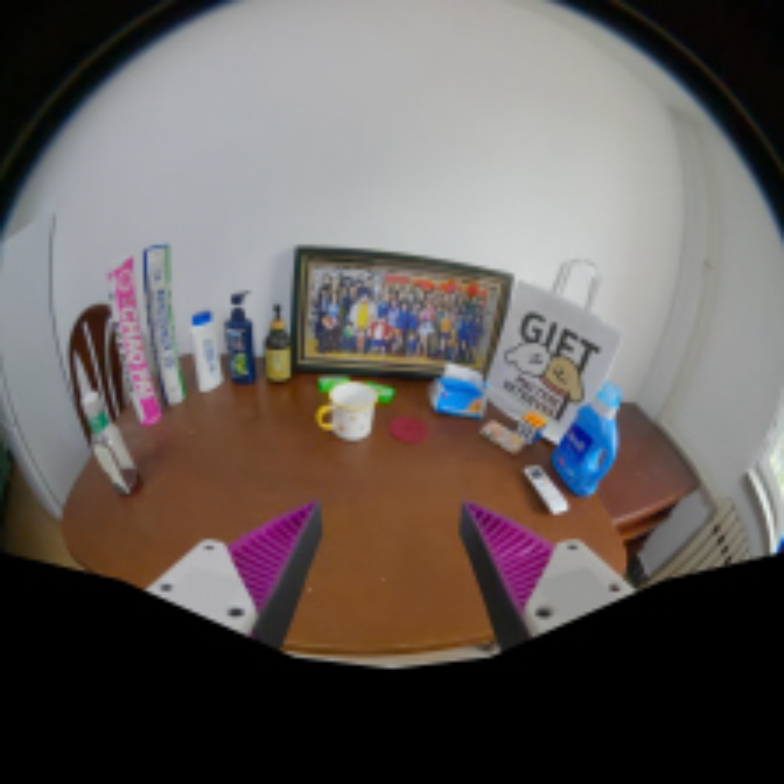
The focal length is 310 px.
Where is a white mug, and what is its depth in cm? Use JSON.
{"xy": [351, 407], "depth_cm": 57.6}
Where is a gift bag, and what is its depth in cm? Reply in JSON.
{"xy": [554, 355], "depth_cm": 65.5}
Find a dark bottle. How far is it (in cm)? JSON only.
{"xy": [278, 348], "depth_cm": 70.9}
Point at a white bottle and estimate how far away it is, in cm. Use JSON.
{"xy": [204, 337], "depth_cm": 62.2}
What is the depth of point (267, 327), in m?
0.837
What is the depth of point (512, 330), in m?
0.727
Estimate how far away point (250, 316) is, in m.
0.812
